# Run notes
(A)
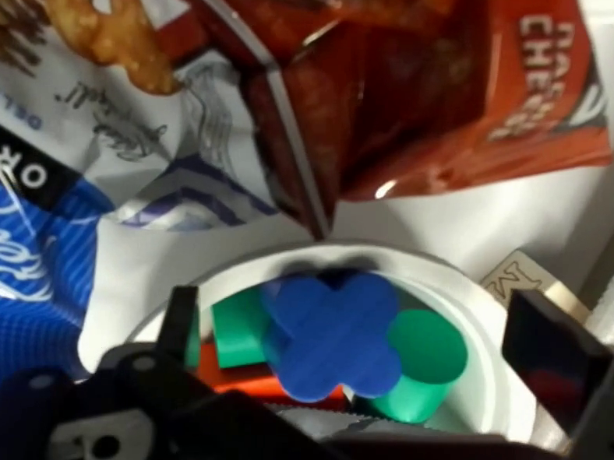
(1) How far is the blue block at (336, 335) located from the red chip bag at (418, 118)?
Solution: 3 inches.
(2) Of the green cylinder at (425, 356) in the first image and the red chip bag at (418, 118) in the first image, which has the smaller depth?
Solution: The red chip bag.
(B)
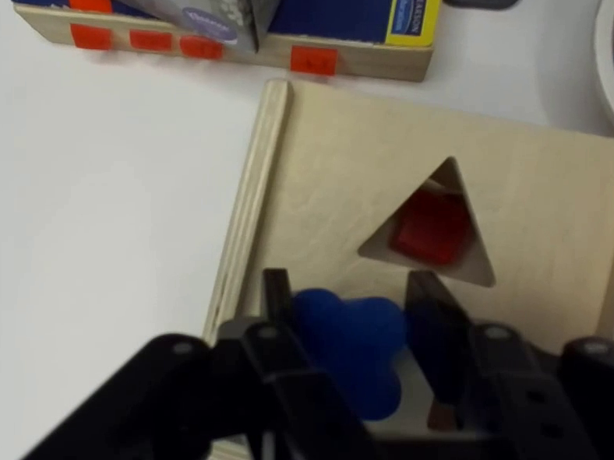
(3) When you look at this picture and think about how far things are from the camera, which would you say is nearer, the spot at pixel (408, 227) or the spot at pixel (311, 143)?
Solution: The spot at pixel (311, 143).
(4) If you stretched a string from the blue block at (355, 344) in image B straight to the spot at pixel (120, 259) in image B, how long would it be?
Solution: 9 inches.
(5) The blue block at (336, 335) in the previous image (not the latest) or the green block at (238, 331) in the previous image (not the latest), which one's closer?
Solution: The blue block.
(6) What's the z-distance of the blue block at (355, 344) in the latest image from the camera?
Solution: 7 inches.
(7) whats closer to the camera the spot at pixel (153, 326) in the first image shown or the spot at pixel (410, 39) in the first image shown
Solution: The spot at pixel (410, 39) in the first image shown.
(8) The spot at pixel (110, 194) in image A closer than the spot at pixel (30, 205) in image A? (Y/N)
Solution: N.
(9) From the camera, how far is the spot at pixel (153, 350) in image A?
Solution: 5 inches.
